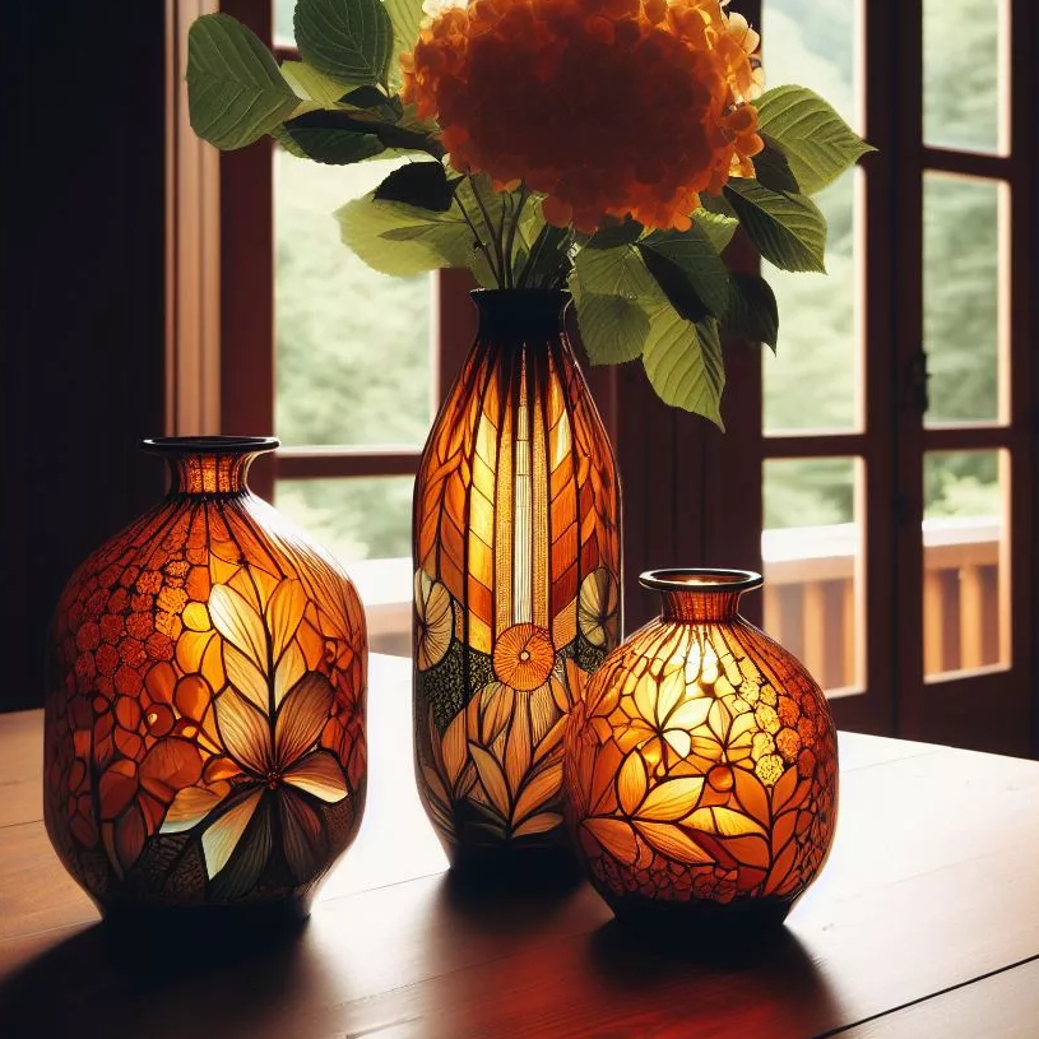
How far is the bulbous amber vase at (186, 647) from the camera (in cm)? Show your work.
Edge pixels: (204, 436), (204, 918)
True size ≈ 20.2 cm
Apparent size = 918 − 436 = 482 px
Focal length ≈ 1420 px
Depth = focal length × true size ÷ apparent size = 1420 × 20.2 ÷ 482 = 59.5 cm
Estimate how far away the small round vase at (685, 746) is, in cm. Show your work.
Edge pixels: (697, 568), (697, 926)
True size ≈ 15.1 cm
Apparent size = 926 − 568 = 358 px
Depth = focal length × true size ÷ apparent size = 1420 × 15.1 ÷ 358 = 59.9 cm
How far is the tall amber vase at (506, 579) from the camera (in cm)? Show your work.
Edge pixels: (513, 289), (513, 868)
True size ≈ 27.8 cm
Apparent size = 868 − 289 = 579 px
Depth = focal length × true size ÷ apparent size = 1420 × 27.8 ÷ 579 = 68.2 cm
